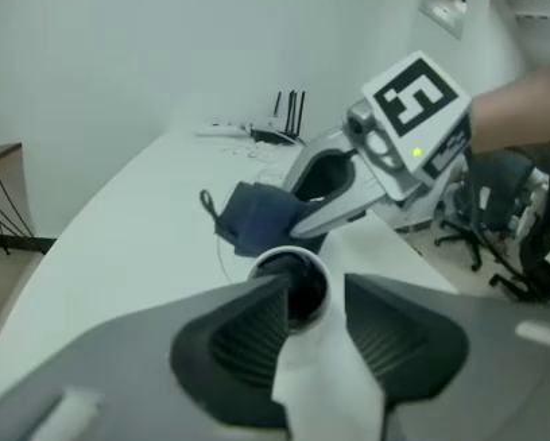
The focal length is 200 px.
[request] Does the spot at pixel (306,58) appear closer to the camera than the spot at pixel (392,247) in this picture? Answer in JSON.
[reply] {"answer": false}
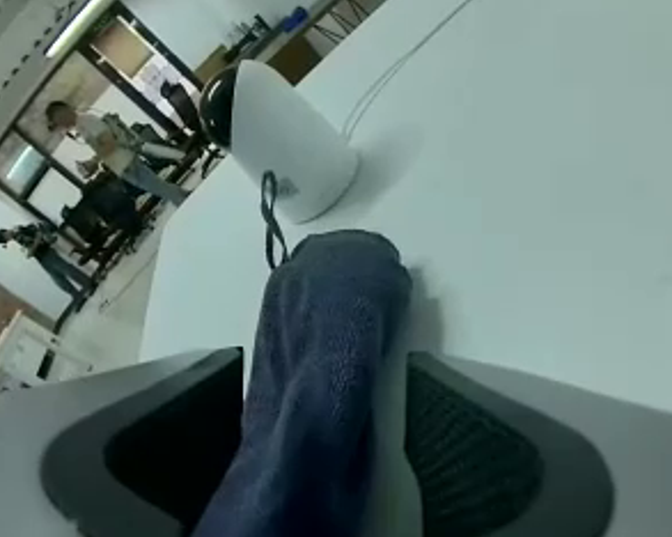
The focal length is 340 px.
[request] Does the spot at pixel (51,145) appear closer to the camera than the spot at pixel (372,189) in this picture? Answer in JSON.
[reply] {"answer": false}
